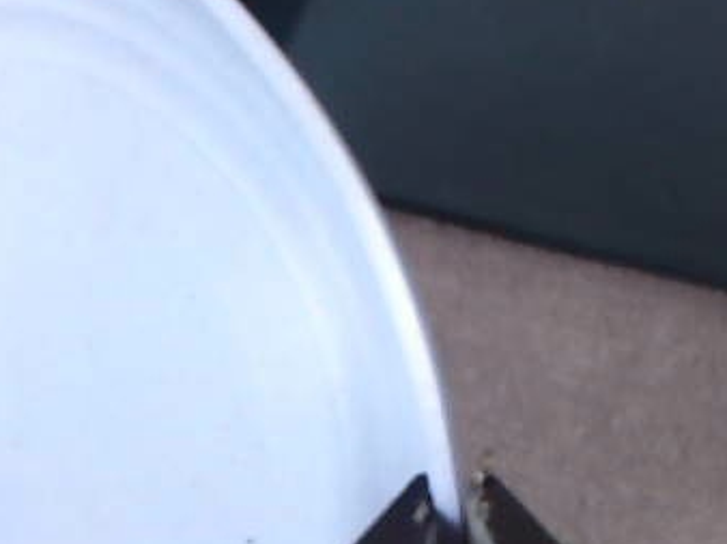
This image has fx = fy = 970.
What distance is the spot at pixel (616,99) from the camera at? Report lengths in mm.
363 mm
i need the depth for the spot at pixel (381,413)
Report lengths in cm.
14.9 cm
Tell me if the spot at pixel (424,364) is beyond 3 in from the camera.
Yes
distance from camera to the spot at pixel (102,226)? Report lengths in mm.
168 mm
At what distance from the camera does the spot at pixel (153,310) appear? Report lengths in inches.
6.6 in
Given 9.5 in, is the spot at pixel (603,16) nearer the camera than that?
No
